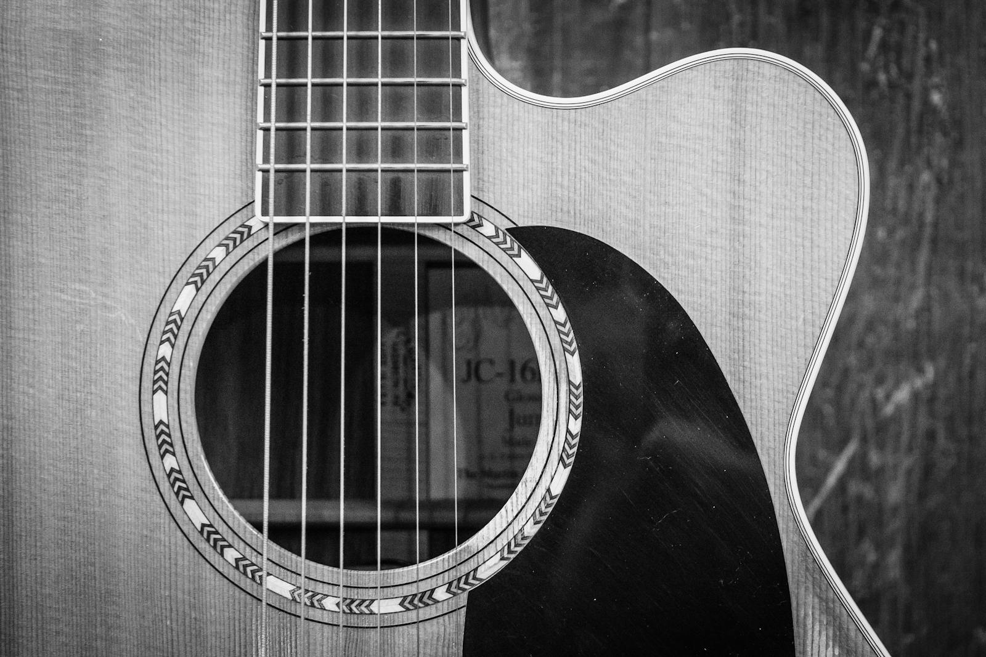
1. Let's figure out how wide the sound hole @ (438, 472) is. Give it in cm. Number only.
9.9
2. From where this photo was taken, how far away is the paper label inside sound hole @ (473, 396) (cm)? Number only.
28.0
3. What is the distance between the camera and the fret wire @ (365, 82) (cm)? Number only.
28.0
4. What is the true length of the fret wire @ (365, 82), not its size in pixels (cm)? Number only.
5.8
